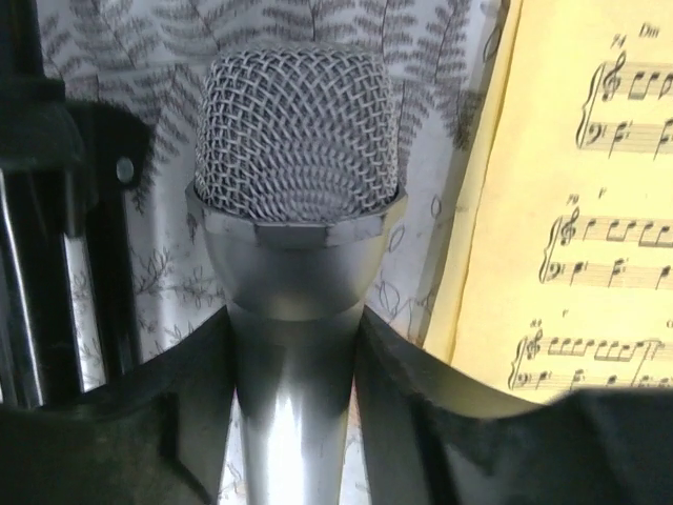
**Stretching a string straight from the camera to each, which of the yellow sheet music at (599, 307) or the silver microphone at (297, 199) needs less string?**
The silver microphone

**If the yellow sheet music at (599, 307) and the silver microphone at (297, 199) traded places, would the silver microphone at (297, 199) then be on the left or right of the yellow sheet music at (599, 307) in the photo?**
Right

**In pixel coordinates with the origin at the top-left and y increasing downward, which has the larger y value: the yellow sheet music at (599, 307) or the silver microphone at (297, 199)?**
The yellow sheet music

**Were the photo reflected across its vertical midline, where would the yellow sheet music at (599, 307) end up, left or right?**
Left

